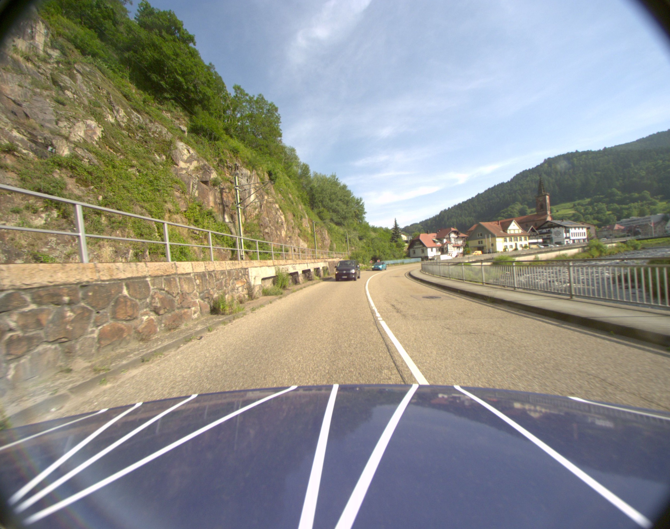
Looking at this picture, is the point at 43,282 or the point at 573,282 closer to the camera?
the point at 43,282

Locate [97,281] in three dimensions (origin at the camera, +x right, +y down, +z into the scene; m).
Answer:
(-4.08, 0.25, 4.03)

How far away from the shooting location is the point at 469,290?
1178cm

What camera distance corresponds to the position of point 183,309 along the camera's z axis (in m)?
6.00

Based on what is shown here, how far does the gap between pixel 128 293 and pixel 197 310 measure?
2.14 metres

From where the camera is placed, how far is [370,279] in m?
24.1

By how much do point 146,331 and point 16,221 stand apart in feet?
31.3

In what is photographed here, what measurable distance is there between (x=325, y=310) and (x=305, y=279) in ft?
43.3

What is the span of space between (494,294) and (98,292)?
12276 millimetres

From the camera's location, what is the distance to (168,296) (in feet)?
18.5

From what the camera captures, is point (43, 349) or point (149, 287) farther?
point (149, 287)

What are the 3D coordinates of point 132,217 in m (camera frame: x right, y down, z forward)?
(-11.35, -2.74, 13.08)

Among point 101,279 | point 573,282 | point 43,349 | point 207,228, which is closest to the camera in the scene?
point 43,349

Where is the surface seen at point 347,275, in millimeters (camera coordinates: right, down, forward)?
(1003, 806, 22043)

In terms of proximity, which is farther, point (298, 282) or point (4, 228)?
point (298, 282)

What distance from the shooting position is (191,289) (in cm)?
651

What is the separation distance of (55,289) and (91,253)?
379 inches

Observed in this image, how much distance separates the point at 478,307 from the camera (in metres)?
8.76

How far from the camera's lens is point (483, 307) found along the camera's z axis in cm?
863

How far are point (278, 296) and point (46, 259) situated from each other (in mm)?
8574

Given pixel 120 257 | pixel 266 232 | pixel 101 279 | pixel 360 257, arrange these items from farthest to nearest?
1. pixel 360 257
2. pixel 266 232
3. pixel 120 257
4. pixel 101 279

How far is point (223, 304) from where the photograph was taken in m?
7.19

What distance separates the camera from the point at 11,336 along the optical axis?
288cm
